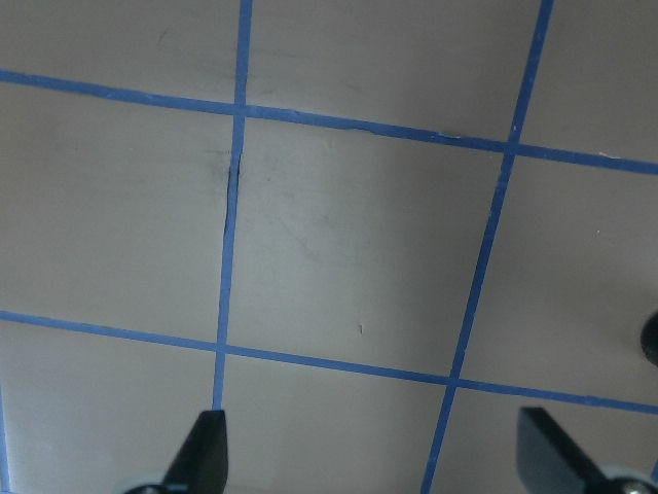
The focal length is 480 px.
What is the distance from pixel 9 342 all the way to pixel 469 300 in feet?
1.562

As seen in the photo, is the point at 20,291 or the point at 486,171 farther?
the point at 20,291

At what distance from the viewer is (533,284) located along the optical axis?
17.88 inches

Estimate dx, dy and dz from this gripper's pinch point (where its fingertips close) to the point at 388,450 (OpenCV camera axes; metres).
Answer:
(0.047, 0.164, 0.358)

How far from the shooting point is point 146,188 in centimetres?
44.2

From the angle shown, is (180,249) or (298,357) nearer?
(180,249)

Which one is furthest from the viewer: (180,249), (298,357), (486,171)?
(298,357)

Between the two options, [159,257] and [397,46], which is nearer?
[397,46]

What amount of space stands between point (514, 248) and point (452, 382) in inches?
5.99

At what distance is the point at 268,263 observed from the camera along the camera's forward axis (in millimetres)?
459

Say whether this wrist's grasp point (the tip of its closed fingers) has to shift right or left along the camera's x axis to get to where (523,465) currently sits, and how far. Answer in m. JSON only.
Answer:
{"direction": "right", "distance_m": 0.045}

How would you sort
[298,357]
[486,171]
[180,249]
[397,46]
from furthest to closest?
[298,357] → [180,249] → [486,171] → [397,46]

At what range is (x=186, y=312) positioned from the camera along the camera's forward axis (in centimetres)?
47.9

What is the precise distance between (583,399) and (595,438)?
0.052 meters

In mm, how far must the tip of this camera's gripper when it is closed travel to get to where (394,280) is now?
303

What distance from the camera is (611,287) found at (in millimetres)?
452

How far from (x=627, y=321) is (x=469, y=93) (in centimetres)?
27.1

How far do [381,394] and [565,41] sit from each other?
1.209ft

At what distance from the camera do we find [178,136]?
42.6 cm

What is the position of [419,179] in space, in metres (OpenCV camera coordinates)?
(0.078, -0.060, 0.429)

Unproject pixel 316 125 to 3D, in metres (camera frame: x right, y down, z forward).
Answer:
(-0.015, -0.107, 0.418)

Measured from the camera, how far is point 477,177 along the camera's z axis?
0.426 meters

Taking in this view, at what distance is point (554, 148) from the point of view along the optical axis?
1.364 feet

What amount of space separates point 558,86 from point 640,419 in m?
0.353

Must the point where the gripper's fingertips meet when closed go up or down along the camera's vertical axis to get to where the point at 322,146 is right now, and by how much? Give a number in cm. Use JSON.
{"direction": "up", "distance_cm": 14.7}

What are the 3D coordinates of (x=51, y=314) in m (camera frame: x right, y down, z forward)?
(-0.289, 0.070, 0.486)

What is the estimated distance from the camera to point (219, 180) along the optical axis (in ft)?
1.433
